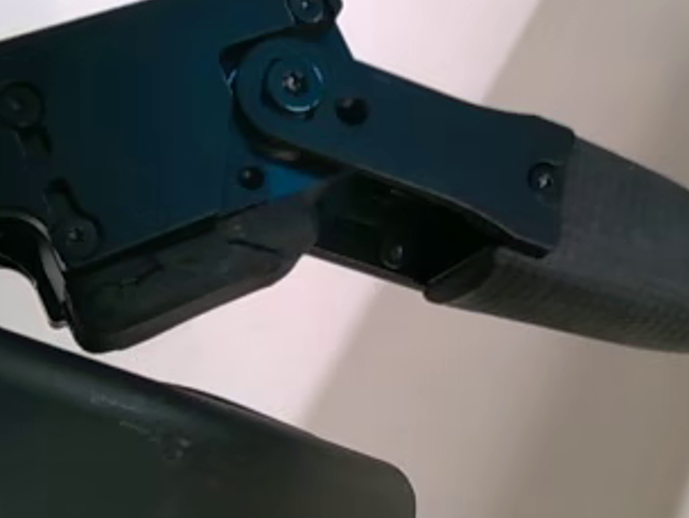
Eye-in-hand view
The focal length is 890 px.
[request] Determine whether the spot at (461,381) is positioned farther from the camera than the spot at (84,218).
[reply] Yes.
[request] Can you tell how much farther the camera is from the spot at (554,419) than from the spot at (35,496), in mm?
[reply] 504 mm.
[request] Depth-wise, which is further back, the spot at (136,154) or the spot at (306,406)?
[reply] The spot at (306,406).
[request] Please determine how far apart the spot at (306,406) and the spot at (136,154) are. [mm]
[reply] 519 mm.
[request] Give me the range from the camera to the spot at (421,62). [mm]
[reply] 556 mm.
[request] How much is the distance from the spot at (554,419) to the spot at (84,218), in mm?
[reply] 524 mm.
